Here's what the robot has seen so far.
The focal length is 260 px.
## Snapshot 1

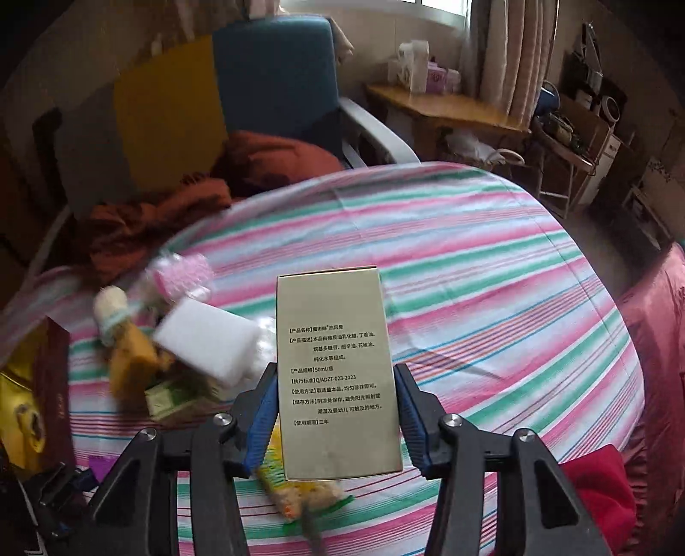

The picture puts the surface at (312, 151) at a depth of 21.3 in.
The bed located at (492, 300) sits 10.9 in from the camera.
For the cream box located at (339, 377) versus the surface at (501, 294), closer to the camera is the cream box located at (339, 377).
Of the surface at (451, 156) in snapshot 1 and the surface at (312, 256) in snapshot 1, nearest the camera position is the surface at (312, 256) in snapshot 1.
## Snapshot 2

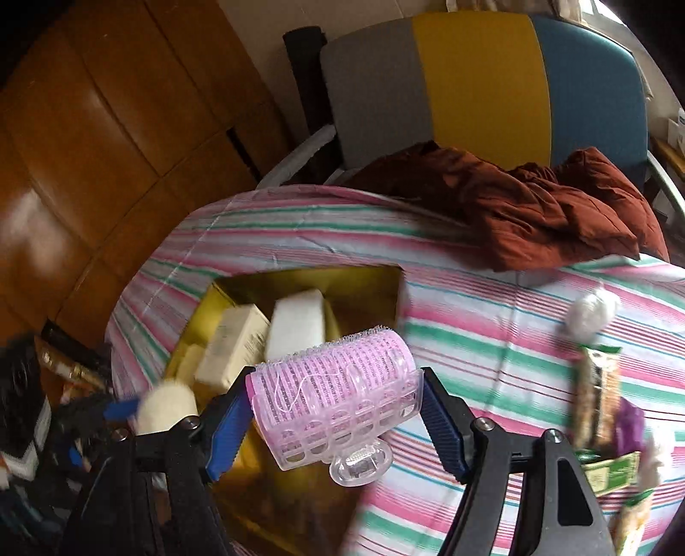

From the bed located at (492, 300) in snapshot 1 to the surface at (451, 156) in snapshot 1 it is 28.9 in.
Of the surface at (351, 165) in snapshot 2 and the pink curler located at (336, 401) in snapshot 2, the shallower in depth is the pink curler located at (336, 401) in snapshot 2.
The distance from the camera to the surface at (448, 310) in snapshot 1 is 10.7 in.
